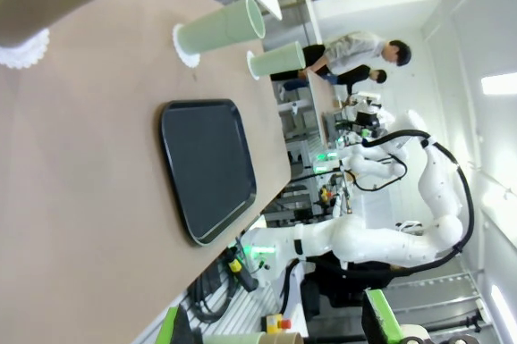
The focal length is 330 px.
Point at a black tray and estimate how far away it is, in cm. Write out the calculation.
Position in the image: (204, 145)
Endpoints: (194, 100), (224, 229)
Size in the image = √((224 - 194)² + (229 - 100)²) = 132 px
True size ≈ 26.2 cm
Distance from the camera = focal length × true size / size in the image = 330 × 26.2 / 132 = 65.5 cm
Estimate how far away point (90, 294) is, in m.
0.330
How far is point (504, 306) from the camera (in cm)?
266.5
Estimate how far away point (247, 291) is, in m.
0.989
